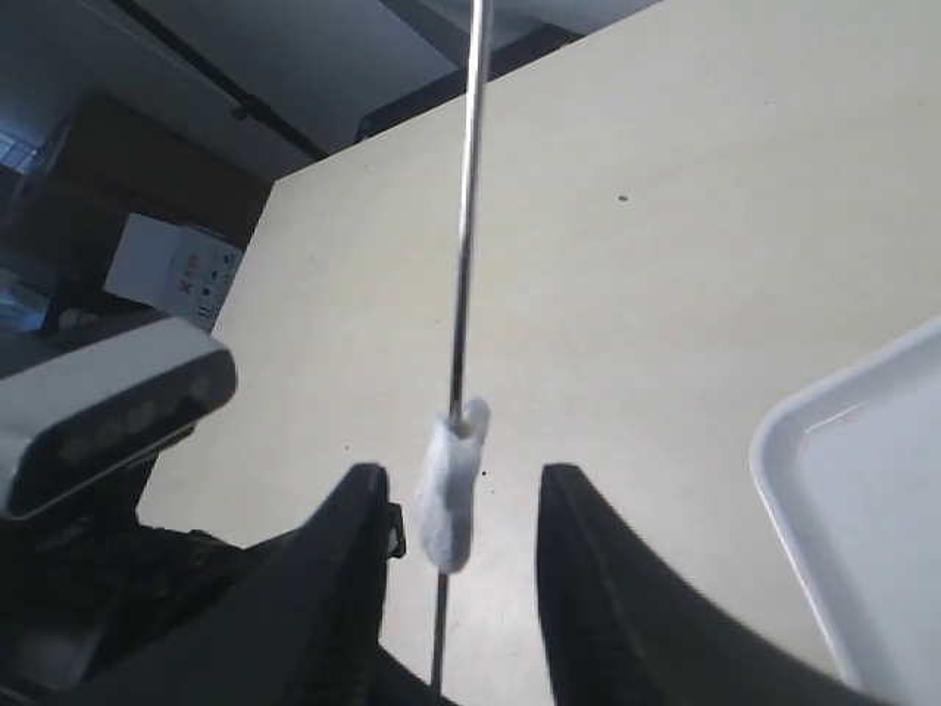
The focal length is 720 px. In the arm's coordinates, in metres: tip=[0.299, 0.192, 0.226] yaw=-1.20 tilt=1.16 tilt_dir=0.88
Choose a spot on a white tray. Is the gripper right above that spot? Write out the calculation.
White tray: at (847, 452)
Going straight down, the gripper lands: right of the picture
Error right in the picture ≈ -0.017 m
Error up in the picture ≈ 0.087 m
Picture right, in the arm's axes = (cos(yaw), sin(yaw)) = (cos(-1.20), sin(-1.20)) = (0.362, -0.932)
Picture up, in the arm's axes = (-sin(yaw), cos(yaw)) = (0.932, 0.362)
Move = error right × picture right + error up × picture up = -0.017 × (0.362, -0.932) + 0.087 × (0.932, 0.362) = (0.075, 0.047) m
New position = tip + move = (0.299, 0.192) + (0.075, 0.047) = (0.374, 0.239) m
Distance to move = √(0.075² + 0.047²) = 0.089 m
Lined up (within 0.02 m)? 0.089 ≥ 0.02, so no
